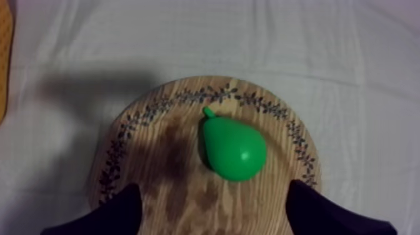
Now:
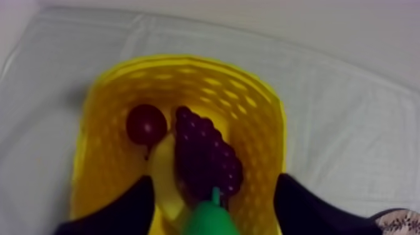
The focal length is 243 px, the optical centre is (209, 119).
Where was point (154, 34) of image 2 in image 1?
out of view
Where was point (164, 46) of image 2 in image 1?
out of view
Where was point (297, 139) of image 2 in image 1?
[63, 27]
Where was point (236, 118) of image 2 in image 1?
out of view
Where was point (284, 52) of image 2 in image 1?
out of view
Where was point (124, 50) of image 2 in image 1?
out of view
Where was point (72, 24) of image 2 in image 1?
out of view
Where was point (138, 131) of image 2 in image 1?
out of view
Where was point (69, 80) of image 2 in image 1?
out of view
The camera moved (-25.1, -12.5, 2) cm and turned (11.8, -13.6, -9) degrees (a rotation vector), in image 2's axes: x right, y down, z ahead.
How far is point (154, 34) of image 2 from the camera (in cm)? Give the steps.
Match in image 1: out of view, so can't triangulate
Depth ≈ 36.2 cm
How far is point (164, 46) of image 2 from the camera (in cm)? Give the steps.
Match in image 1: out of view, so can't triangulate
Depth ≈ 35.9 cm
